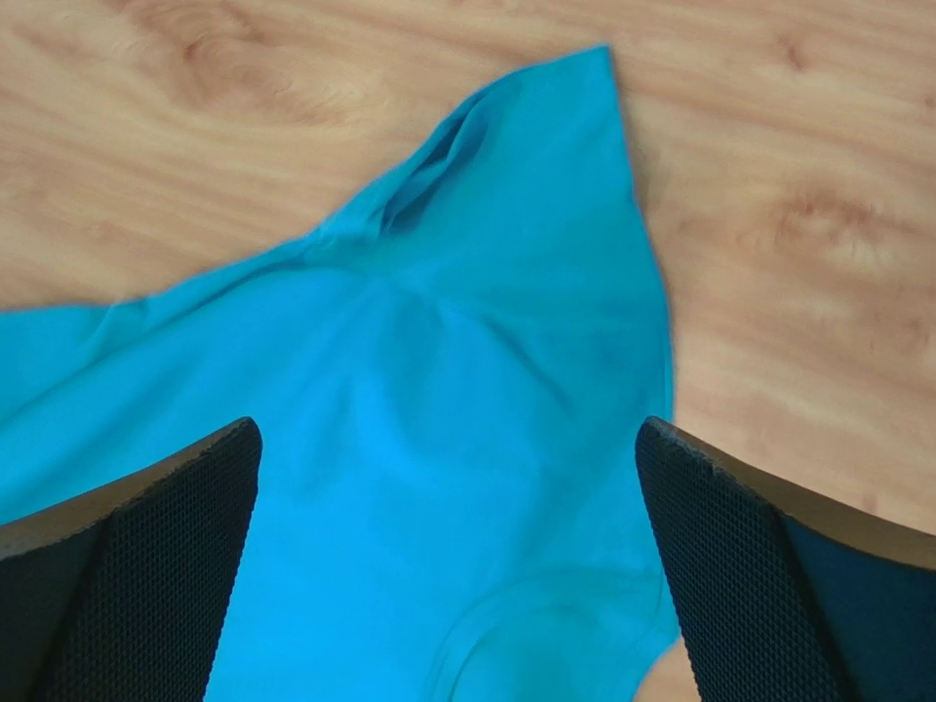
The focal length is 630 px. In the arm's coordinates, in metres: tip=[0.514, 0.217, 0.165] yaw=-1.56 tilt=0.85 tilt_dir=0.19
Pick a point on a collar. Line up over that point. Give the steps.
Collar: at (541, 629)
Going straight down, the gripper lands at: (521, 370)
Offset right in the image ≈ 0.009 m
Offset up in the image ≈ -0.127 m
Image right, in the arm's axes = (cos(yaw), sin(yaw)) = (cos(-1.56), sin(-1.56)) = (0.011, -1.000)
Image up, in the arm's axes = (-sin(yaw), cos(yaw)) = (1.000, 0.011)
Move = offset right × image right + offset up × image up = 0.009 × (0.011, -1.000) + (-0.127) × (1.000, 0.011) = (-0.127, -0.010) m
Goal = tip + move = (0.514, 0.217) + (-0.127, -0.010) = (0.387, 0.207) m
Length of the move = √((-0.127)² + (-0.010)²) = 0.127 m
Lined up already (within 0.02 m)? 0.127 ≥ 0.02, so no
